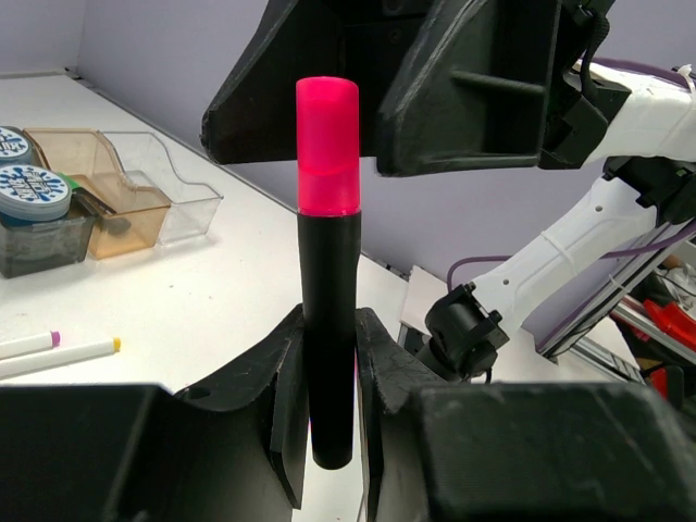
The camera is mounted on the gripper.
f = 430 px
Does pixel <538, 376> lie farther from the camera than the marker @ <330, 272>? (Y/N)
Y.
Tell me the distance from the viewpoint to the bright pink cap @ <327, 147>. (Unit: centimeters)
About 10 cm.
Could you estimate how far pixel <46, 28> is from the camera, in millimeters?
Close to 693 mm.
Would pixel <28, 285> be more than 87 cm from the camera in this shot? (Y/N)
N.
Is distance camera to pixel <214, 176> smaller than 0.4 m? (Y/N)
N.
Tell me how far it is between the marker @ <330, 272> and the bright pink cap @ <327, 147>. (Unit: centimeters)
Somewhere around 3 cm.
